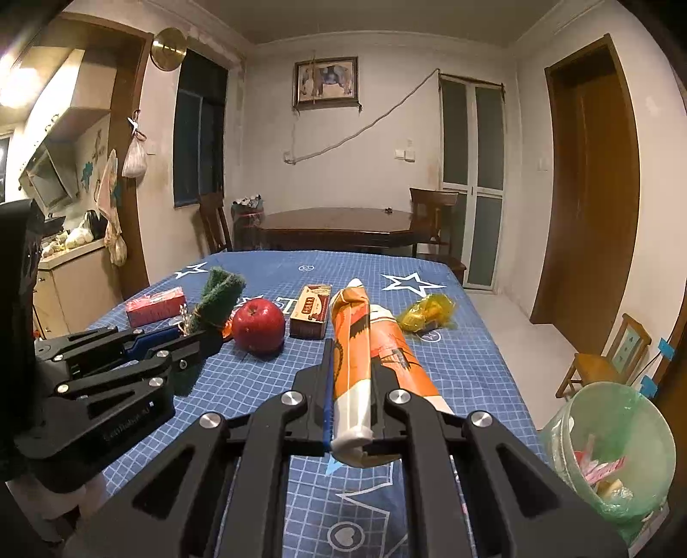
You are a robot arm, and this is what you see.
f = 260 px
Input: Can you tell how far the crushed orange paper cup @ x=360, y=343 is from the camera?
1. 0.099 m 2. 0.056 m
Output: 1. 0.099 m
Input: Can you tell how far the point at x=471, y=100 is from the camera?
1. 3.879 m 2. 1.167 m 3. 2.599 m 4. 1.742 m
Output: 4. 1.742 m
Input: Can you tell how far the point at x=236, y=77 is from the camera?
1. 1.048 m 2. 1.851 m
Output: 2. 1.851 m
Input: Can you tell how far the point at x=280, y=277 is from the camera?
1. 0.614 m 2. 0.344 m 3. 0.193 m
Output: 1. 0.614 m
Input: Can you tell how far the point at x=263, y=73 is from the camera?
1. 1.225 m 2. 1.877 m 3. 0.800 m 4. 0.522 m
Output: 2. 1.877 m
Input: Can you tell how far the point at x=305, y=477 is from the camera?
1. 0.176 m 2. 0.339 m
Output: 1. 0.176 m
